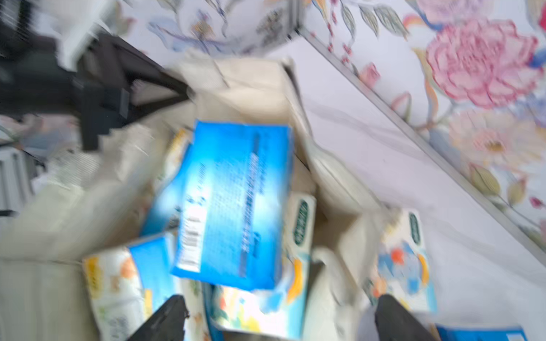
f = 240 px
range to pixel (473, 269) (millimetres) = 395
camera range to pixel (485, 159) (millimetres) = 439
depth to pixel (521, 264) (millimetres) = 395
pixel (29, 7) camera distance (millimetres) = 155
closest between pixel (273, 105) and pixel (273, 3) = pixel (273, 105)
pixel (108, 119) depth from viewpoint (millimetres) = 201
